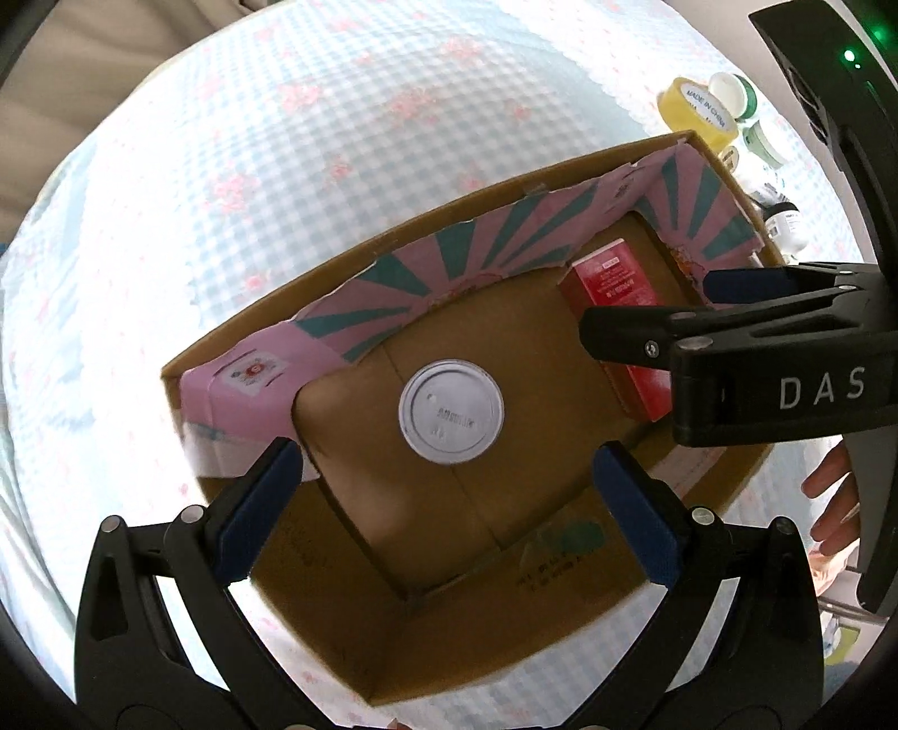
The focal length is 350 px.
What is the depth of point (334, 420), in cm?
18.7
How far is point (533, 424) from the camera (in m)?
0.192
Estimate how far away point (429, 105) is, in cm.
23.3
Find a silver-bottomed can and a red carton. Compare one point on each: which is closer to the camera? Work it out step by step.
Silver-bottomed can: pixel (450, 411), depth ≈ 15.4 cm
Red carton: pixel (614, 277), depth ≈ 17.7 cm
Compare the depths: 15.4 < 17.7
Closer to the camera: silver-bottomed can
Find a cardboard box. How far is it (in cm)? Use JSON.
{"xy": [427, 231], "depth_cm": 14.3}
